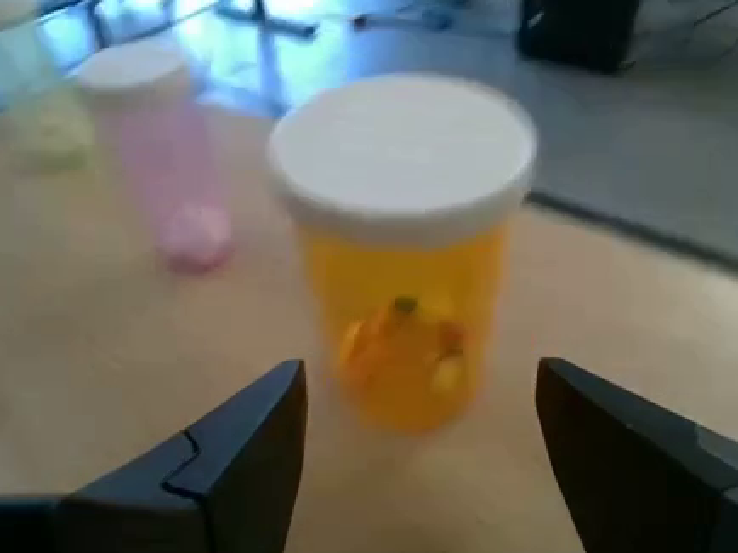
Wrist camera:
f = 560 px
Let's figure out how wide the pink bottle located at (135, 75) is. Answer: 2.5 cm wide.
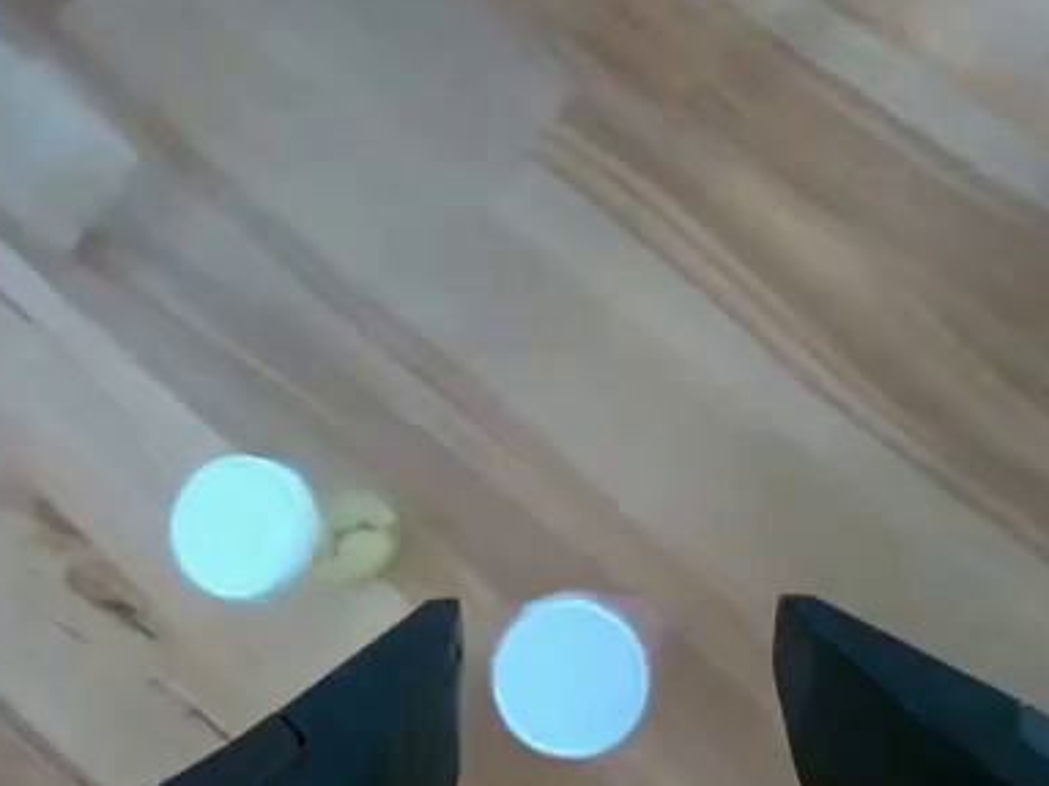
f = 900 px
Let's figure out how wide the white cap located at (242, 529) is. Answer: 2.7 cm wide.
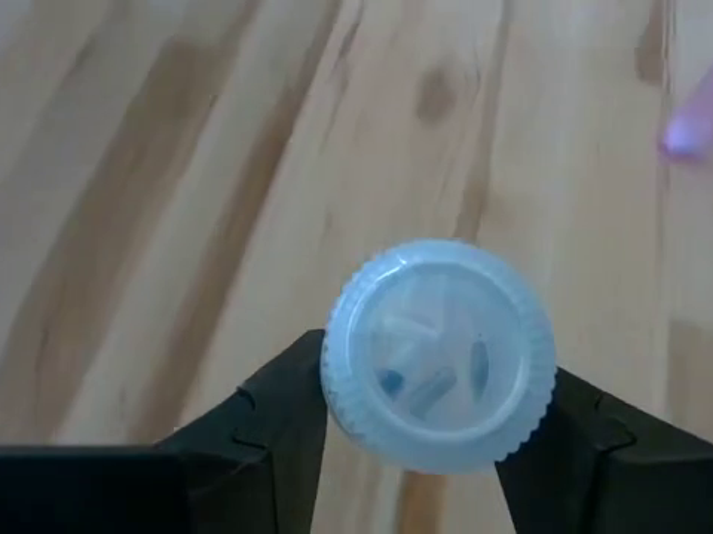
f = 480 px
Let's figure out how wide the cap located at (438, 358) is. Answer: 3.7 cm wide.
